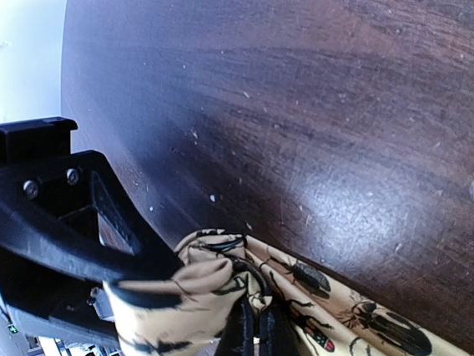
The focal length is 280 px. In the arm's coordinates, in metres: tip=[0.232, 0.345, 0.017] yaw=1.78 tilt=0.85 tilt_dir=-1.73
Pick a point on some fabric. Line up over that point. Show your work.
Fabric: pixel (240, 289)
Going straight down, the gripper lands at: (257, 309)
Gap right in the picture ≈ -0.002 m
Gap up in the picture ≈ 0.012 m
Picture right, in the arm's axes = (cos(yaw), sin(yaw)) = (cos(1.78), sin(1.78)) = (-0.208, 0.978)
Picture up, in the arm's axes = (-sin(yaw), cos(yaw)) = (-0.978, -0.208)
Move = gap right × picture right + gap up × picture up = -0.002 × (-0.208, 0.978) + 0.012 × (-0.978, -0.208) = (-0.011, -0.004) m
Goal = tip + move = (0.232, 0.345) + (-0.011, -0.004) = (0.221, 0.341) m
Distance to move = √((-0.011)² + (-0.004)²) = 0.012 m
Lined up already (within 0.02 m)? 0.012 < 0.02, so yes
